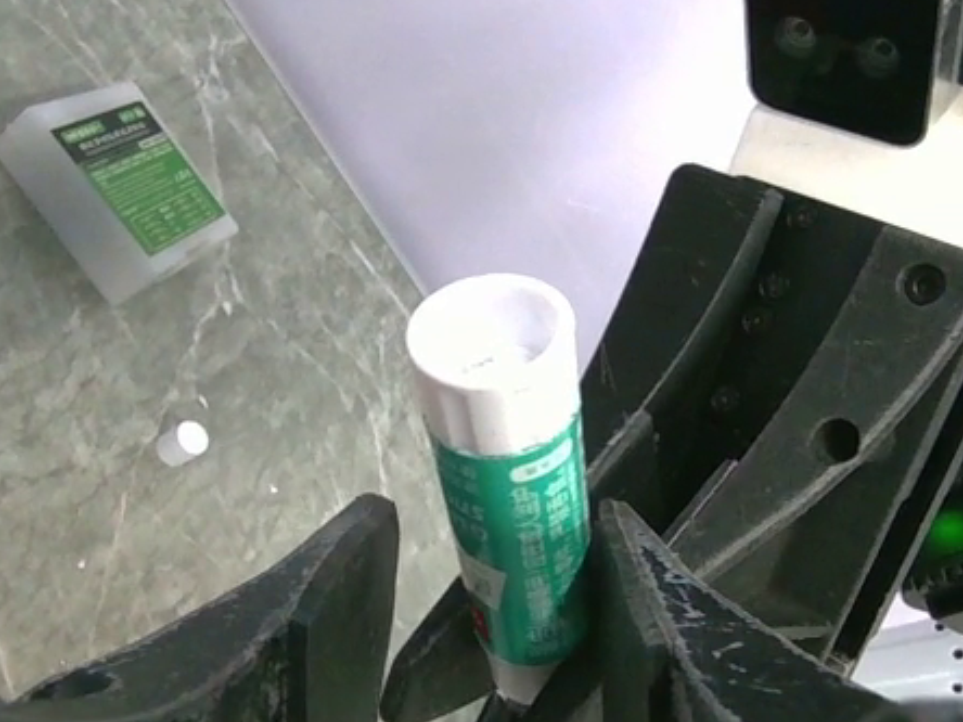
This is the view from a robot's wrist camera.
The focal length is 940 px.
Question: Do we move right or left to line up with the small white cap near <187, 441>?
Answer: Left.

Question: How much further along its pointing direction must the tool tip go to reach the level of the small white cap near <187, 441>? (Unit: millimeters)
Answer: 226 mm ahead.

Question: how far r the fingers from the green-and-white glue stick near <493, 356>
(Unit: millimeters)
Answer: My estimate: 48 mm.

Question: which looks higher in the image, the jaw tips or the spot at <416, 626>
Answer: In the image, the jaw tips appear higher than the spot at <416, 626>.

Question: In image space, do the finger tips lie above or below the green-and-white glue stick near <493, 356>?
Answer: The finger tips appear below the green-and-white glue stick near <493, 356> in the image.

